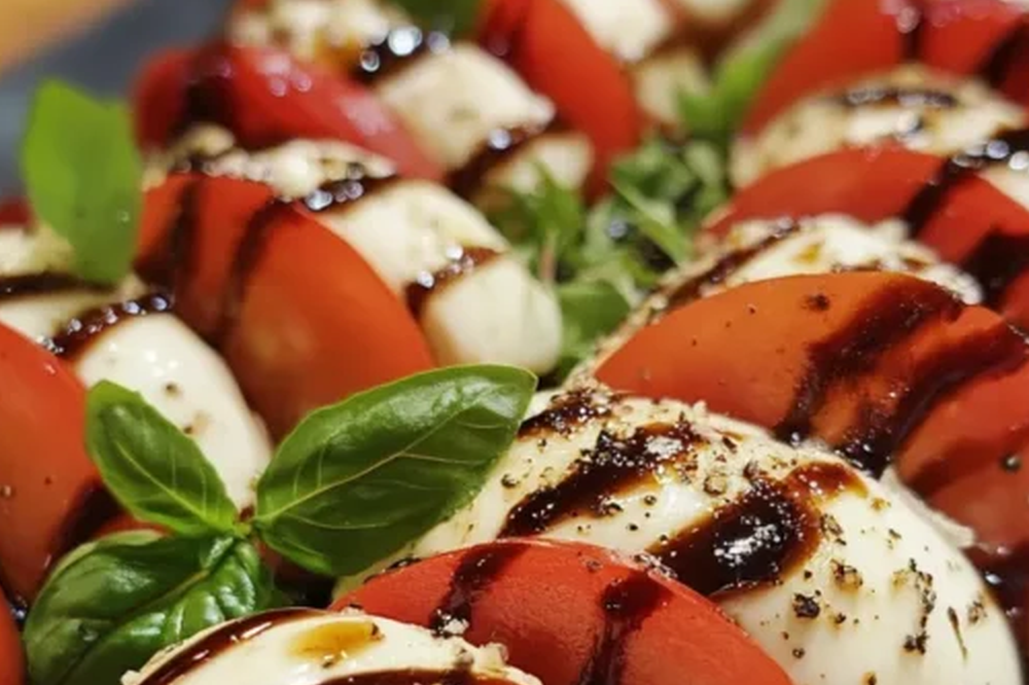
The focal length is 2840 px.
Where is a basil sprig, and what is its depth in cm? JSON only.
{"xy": [219, 550], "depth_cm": 29.7}
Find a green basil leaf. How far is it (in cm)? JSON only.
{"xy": [385, 465], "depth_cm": 28.8}
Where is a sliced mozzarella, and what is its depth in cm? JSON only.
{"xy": [813, 607], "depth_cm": 28.5}
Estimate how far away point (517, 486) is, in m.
0.295
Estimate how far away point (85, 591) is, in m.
0.296
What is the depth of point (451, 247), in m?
0.347
